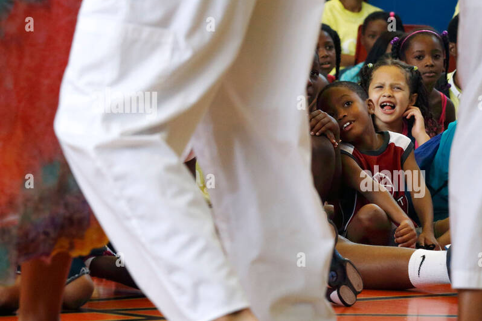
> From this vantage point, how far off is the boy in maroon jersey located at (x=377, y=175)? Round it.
approx. 4.48 m
